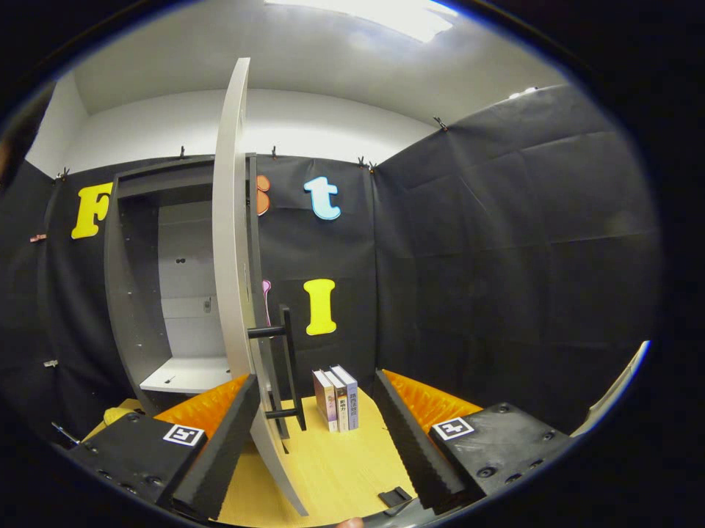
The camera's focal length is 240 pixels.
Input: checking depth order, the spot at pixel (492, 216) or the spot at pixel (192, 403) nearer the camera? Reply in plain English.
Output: I'd say the spot at pixel (192, 403).
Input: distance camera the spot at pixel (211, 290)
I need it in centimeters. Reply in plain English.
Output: The camera is 59.4 cm from the spot at pixel (211, 290).
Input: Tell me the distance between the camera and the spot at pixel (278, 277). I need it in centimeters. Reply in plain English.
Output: The depth is 96.0 cm.
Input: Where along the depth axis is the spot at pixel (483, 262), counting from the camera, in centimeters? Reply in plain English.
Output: About 67.1 cm from the camera.
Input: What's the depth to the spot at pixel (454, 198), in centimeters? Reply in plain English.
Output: 75.6 cm.
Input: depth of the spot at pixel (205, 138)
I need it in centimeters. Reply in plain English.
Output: The spot at pixel (205, 138) sits about 91.9 cm away.
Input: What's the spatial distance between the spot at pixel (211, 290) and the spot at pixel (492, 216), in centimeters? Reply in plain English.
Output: My estimate is 89.3 cm.
